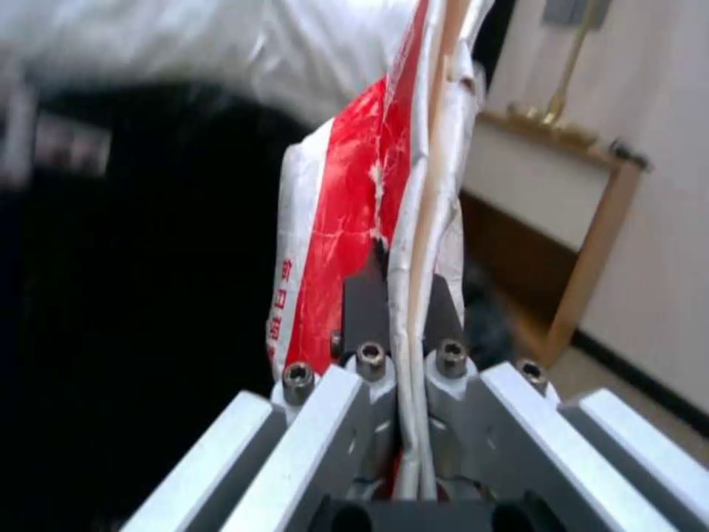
**What depth does the camera see the surface at [173, 84] at?**
The camera sees the surface at [173, 84] at a depth of 50.7cm.

**Depth difference? the surface at [204, 57] vs. the surface at [436, 95].**
Measured from the camera, the surface at [204, 57] sits behind the surface at [436, 95] by 40.5cm.

**From this vantage point, how far off is the surface at [498, 201]?**
The surface at [498, 201] is at a depth of 94.0cm.

**What's the range from the camera to the surface at [669, 307]?**
The surface at [669, 307] appears at a camera distance of 96.8cm.

**how far away is the surface at [599, 318] from the camera in this shot**
The photo places the surface at [599, 318] at a depth of 108.3cm.

**Report the depth value at the surface at [365, 37].**
In this image, the depth of the surface at [365, 37] is roughly 71.1cm.

